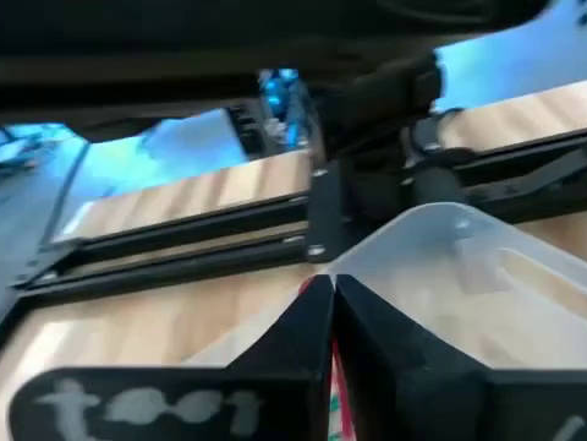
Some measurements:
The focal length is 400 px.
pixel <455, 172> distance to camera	12.4 in
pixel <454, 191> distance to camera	10.9 in
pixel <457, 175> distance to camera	12.5 in
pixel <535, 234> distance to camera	10.7 in
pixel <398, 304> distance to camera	10.3 in
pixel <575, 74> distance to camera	80.4 in
